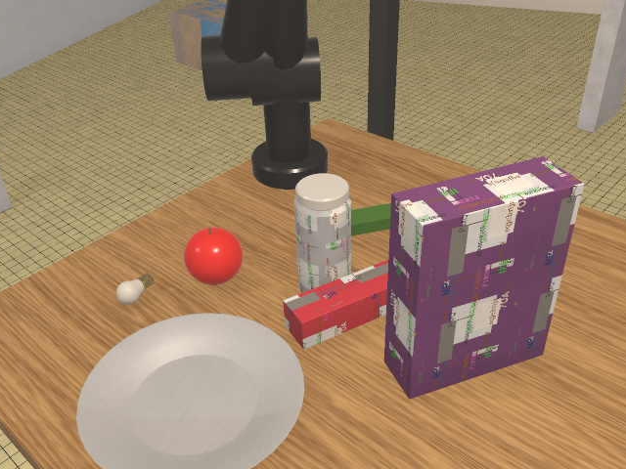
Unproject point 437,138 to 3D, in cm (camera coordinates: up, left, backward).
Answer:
(35.9, -46.4, -245.3)

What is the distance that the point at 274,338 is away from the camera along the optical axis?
712 millimetres

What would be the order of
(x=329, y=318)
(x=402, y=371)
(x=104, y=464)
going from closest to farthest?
(x=104, y=464)
(x=402, y=371)
(x=329, y=318)

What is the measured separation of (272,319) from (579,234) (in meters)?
0.431

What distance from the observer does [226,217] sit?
94.9cm

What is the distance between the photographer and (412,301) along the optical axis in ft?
1.964

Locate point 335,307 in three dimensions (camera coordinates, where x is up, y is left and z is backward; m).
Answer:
(-0.080, -0.024, -0.721)

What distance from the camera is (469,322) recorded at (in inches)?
24.93

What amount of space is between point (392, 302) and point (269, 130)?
43.4 centimetres

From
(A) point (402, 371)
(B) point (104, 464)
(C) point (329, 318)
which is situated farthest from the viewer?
(C) point (329, 318)

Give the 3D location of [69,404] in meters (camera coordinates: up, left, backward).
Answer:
(-0.178, 0.254, -0.670)

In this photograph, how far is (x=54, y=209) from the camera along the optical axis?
2.136 m

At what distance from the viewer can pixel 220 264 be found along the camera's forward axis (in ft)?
2.567

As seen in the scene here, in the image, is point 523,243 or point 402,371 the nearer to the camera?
point 523,243

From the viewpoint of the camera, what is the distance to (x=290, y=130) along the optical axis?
97.3 cm

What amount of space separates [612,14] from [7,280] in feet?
6.855

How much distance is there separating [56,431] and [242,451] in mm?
195

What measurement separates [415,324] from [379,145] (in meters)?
0.562

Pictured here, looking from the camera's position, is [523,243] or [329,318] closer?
[523,243]

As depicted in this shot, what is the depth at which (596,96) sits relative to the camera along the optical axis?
2.366 meters

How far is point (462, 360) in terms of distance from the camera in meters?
0.661

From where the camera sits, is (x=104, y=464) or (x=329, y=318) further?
(x=329, y=318)

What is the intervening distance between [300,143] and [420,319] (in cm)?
46.0
